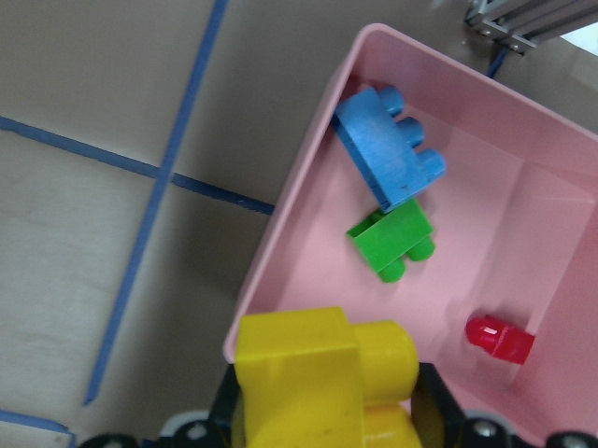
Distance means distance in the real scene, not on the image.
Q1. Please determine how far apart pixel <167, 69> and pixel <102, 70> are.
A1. Somewhere around 4.6 cm.

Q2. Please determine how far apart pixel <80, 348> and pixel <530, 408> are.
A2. Somewhere around 37.0 cm.

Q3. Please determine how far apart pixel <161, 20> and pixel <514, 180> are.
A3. Somewhere around 31.8 cm.

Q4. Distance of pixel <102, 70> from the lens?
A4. Estimated at 31.5 cm.

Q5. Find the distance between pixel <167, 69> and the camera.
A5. It's 32.4 cm away.

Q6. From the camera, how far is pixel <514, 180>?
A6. Depth: 38.1 cm.

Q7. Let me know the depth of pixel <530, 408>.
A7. I'd estimate 36.6 cm.

